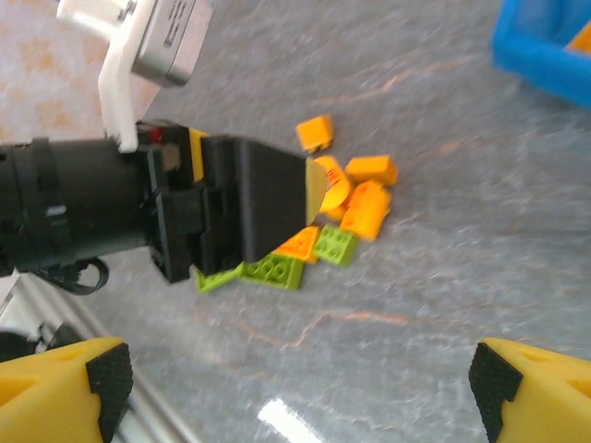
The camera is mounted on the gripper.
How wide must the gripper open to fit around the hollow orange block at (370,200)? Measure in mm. approximately 37 millimetres
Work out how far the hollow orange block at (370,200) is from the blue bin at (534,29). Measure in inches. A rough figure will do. approximately 8 inches
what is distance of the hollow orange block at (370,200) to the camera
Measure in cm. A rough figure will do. approximately 33 centimetres
